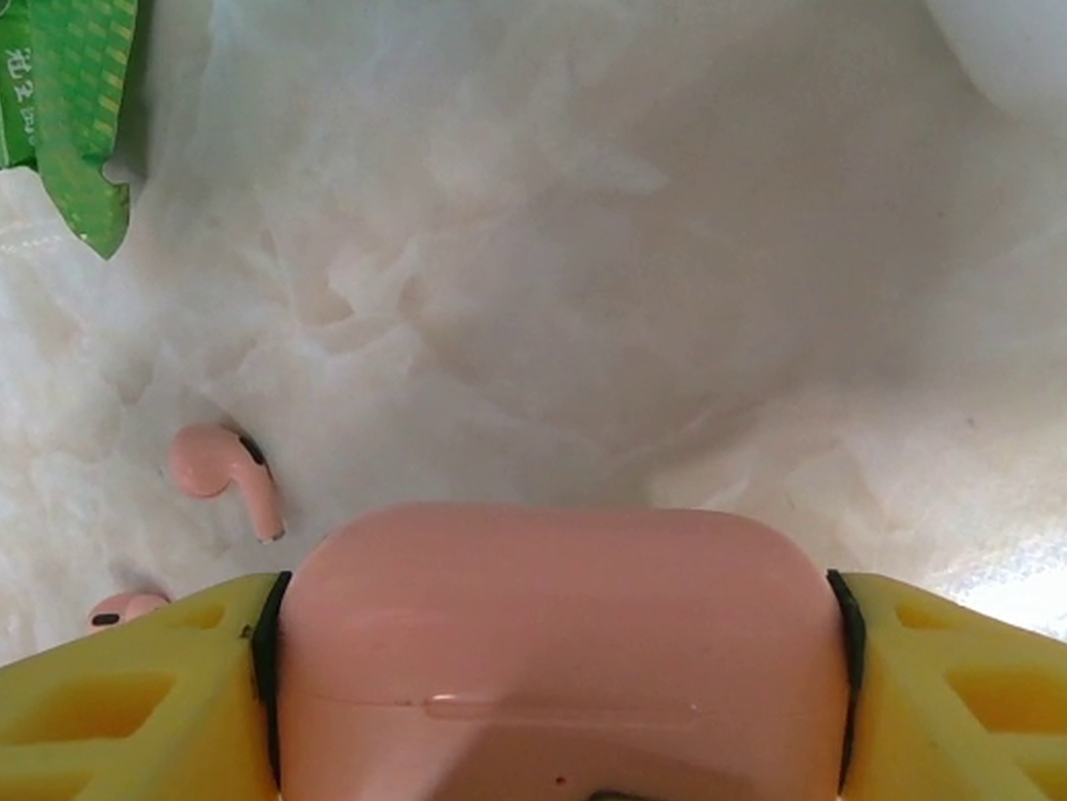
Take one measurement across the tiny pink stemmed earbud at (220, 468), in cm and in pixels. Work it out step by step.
Real size ≈ 2.6 cm
Edge pixels: (174, 439), (275, 502)
Size in the image = √((275 − 174)² + (502 − 439)²) = 119 px
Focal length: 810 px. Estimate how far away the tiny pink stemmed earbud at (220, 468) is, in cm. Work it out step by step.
Distance = focal length × real size ÷ size in the image = 810 × 2.6 ÷ 119 = 17.7 cm
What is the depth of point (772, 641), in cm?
7.2
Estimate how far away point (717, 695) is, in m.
0.07
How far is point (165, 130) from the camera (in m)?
0.17
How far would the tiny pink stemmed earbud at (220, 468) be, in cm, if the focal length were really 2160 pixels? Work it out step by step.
Distance = focal length × real size ÷ size in the image = 2160 × 2.6 ÷ 119 = 47.2 cm
